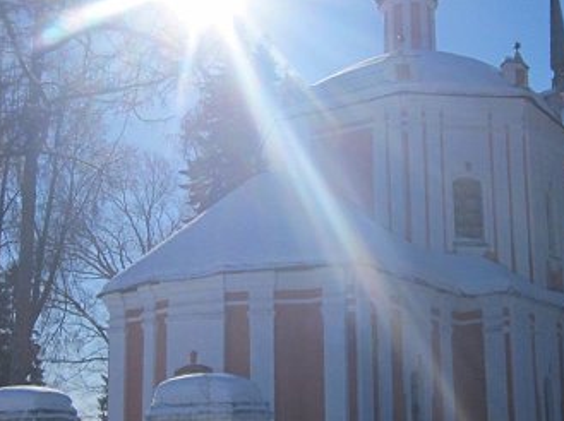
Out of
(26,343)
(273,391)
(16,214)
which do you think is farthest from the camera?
(16,214)

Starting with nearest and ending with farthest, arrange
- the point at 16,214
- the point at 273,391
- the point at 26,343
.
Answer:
the point at 273,391
the point at 26,343
the point at 16,214

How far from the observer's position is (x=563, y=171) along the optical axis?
2526 cm

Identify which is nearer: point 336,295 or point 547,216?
point 336,295

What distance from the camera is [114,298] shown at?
20.3 m

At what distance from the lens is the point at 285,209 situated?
65.7 feet

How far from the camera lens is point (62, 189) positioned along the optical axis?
26.3 m

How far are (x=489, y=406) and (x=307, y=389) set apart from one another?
4.35 m

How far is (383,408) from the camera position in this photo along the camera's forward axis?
1788 cm

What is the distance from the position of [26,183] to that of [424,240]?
27.7 feet

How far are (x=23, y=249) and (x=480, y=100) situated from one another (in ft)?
34.4

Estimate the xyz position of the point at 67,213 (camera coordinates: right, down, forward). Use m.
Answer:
(-5.42, 0.06, 25.91)

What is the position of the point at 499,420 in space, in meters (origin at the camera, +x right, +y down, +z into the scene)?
(4.29, 4.14, 19.76)

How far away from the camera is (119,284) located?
20.0 meters

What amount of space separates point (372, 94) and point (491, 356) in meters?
6.39

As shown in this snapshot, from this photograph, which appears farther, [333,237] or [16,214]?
[16,214]

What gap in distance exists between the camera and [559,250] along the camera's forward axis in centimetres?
2463

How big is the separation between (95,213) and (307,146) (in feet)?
22.4

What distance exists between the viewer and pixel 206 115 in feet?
115

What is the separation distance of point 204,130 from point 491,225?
14954mm

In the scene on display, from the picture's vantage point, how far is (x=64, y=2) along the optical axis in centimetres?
1895

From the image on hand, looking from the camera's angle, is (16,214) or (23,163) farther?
(16,214)

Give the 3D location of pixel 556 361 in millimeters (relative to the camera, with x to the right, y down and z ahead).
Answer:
(6035, 3340, 21984)
